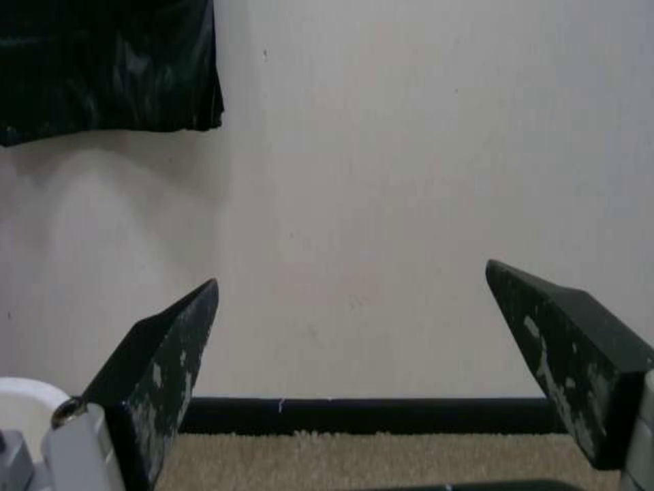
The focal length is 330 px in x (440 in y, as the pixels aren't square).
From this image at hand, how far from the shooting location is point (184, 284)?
502mm

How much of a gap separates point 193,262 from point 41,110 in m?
0.219

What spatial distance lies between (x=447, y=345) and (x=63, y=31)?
1.978 feet

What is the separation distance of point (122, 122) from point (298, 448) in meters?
0.444

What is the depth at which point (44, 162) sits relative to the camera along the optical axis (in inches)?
17.17

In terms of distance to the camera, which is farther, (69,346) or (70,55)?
(69,346)

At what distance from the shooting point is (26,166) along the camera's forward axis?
0.437 meters

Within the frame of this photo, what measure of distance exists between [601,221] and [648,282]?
0.131 meters

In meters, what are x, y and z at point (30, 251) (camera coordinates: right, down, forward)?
(-0.429, 0.002, 0.476)

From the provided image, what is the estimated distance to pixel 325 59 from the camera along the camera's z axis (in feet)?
1.338

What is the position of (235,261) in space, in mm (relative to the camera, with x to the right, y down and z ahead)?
(-135, 14, 493)

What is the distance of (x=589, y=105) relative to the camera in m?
0.433

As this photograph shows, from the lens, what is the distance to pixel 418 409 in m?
0.592

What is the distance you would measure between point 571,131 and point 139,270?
0.630 metres

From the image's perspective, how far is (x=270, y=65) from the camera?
409mm

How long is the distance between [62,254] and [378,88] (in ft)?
1.583

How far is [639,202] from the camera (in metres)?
0.479

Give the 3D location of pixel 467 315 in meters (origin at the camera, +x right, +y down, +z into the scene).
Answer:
(0.230, 0.081, 0.536)

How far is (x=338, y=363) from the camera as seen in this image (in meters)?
0.561
